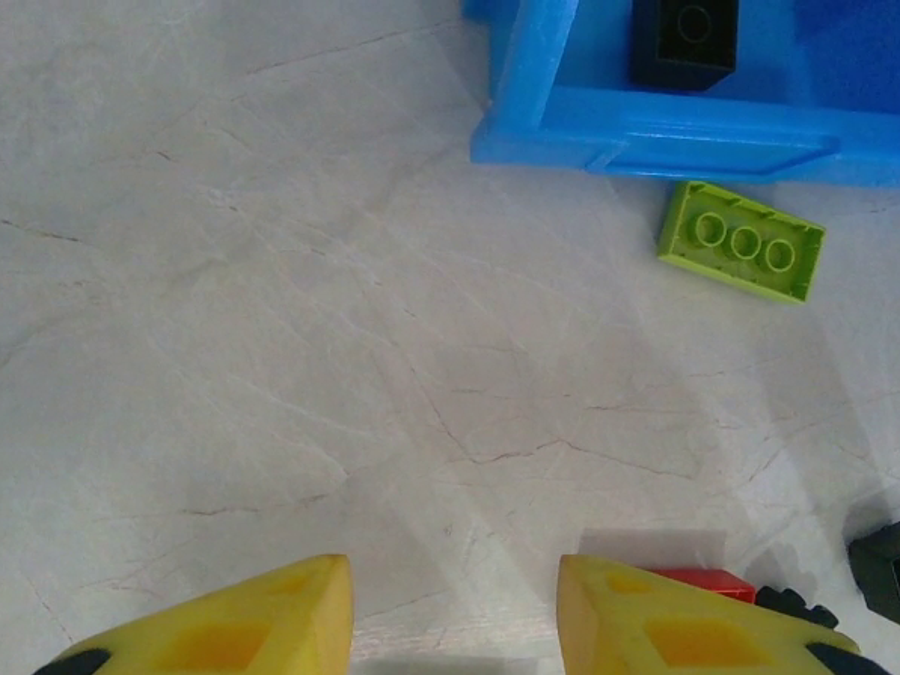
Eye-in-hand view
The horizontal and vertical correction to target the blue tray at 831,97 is fourteen centimetres to the right and seven centimetres up.
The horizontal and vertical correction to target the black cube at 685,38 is eight centimetres to the right and eight centimetres up.
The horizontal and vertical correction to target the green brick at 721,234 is ten centimetres to the right and two centimetres up.
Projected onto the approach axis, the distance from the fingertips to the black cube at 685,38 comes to seventeen centimetres.
